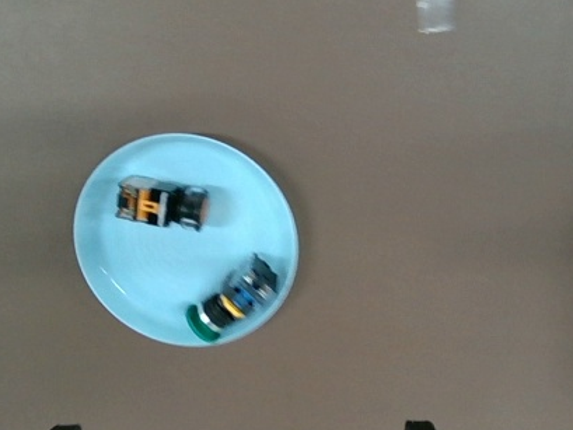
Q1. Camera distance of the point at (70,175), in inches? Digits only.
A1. 17.8

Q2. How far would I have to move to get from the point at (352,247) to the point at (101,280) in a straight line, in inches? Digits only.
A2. 8.6

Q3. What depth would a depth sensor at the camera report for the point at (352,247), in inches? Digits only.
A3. 17.9

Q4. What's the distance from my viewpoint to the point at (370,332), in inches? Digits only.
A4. 18.8

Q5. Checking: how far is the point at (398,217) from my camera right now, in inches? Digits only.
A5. 17.6

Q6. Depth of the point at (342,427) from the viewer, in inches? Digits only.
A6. 20.0

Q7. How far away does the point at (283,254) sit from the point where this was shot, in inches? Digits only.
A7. 17.7

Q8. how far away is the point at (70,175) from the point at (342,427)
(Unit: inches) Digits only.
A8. 13.2

